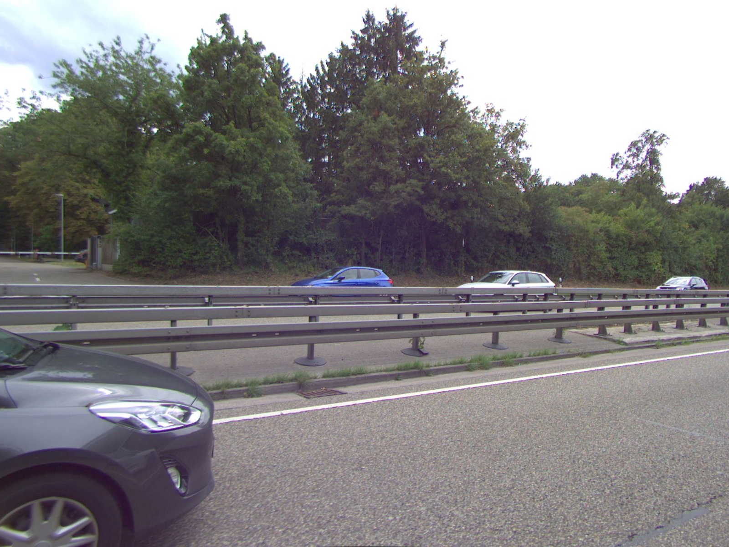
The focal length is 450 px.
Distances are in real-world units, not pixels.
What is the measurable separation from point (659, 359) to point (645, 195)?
52042mm

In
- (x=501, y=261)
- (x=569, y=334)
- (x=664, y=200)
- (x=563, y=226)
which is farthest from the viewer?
(x=664, y=200)

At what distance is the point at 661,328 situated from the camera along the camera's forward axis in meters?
11.7

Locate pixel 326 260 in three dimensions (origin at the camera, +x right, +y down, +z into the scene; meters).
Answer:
(-2.24, -0.70, 26.34)

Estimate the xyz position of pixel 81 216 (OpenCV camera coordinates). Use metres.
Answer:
(-31.82, -6.19, 50.97)

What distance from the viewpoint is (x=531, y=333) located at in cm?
1005

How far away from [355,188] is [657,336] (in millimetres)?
22446

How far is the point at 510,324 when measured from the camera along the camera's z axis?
877cm

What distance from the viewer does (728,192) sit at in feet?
217

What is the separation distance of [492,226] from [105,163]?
25.1 m

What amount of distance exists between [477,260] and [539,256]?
555 cm

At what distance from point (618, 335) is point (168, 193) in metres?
19.3

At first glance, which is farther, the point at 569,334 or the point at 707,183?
the point at 707,183

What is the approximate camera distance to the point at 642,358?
8.07 metres

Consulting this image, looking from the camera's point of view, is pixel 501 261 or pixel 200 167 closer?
pixel 200 167

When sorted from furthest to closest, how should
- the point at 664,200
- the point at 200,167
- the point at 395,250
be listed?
the point at 664,200, the point at 395,250, the point at 200,167

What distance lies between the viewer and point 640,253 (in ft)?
144

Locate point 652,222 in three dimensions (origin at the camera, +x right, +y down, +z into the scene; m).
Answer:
(27.89, -4.75, 43.07)

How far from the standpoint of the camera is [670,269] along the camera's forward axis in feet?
150

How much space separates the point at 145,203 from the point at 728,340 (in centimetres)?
2402

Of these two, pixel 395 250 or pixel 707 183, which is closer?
pixel 395 250

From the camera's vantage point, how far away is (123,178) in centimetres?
2682

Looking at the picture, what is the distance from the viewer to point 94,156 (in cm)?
2633
